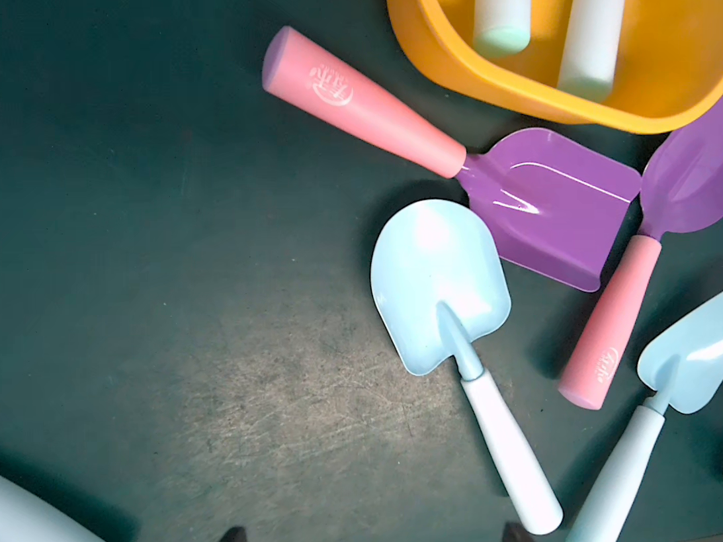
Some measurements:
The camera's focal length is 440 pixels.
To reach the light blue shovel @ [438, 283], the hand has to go right.
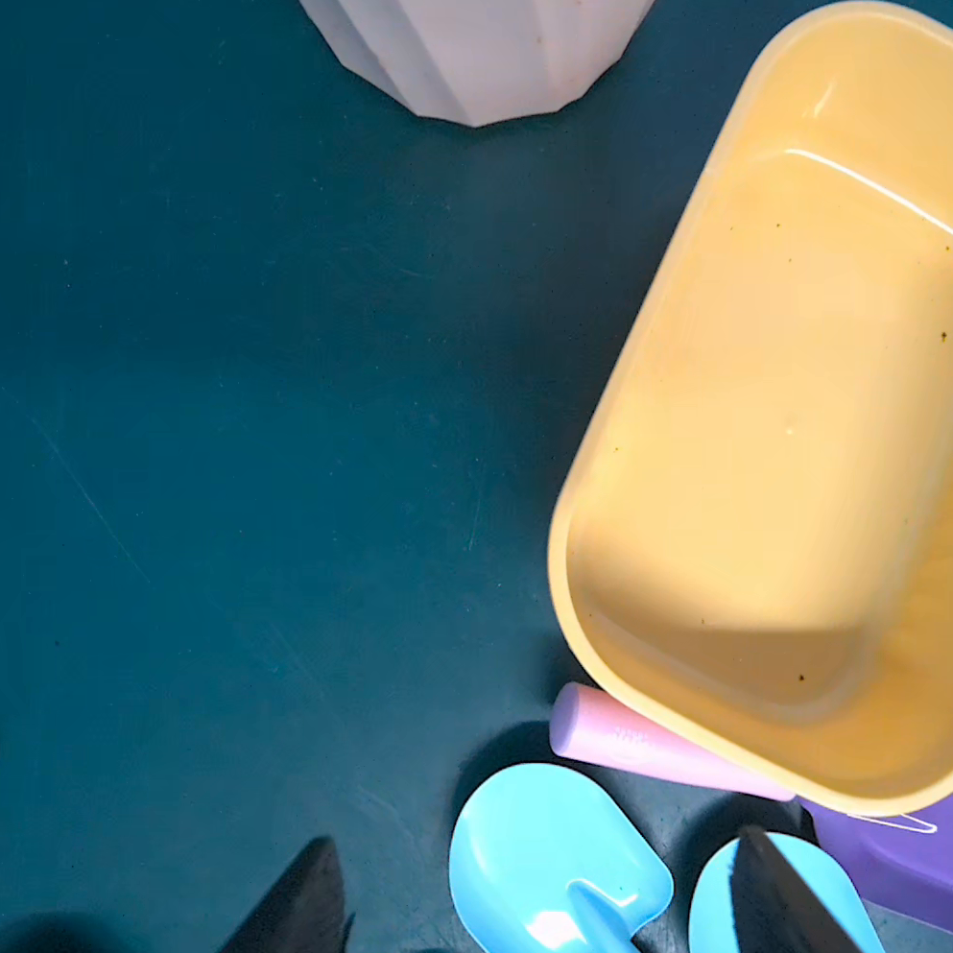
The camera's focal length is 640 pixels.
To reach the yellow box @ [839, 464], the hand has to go right.
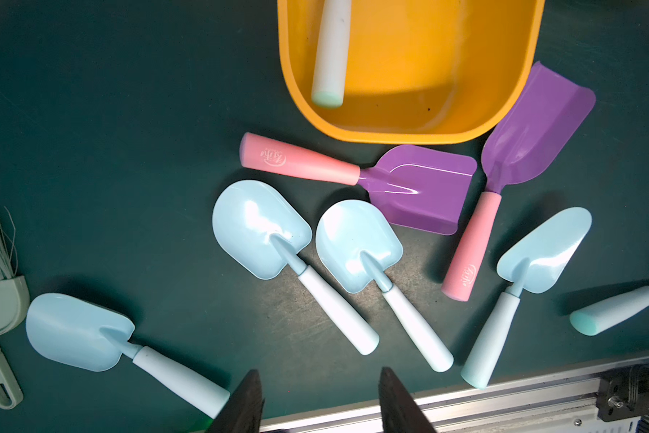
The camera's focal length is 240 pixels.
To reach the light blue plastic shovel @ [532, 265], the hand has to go right.
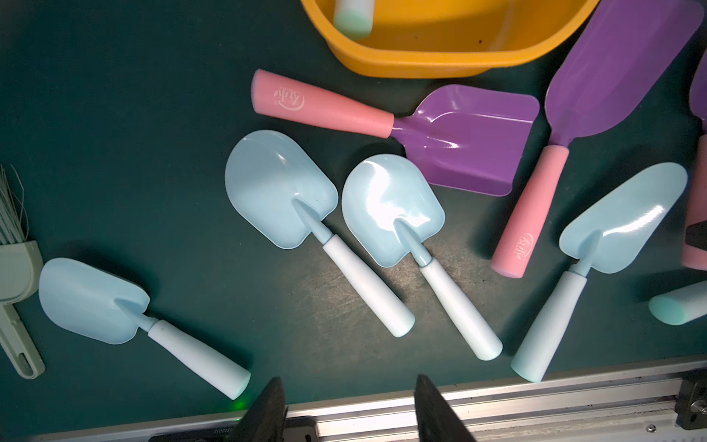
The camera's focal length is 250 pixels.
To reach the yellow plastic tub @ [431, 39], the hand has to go right.
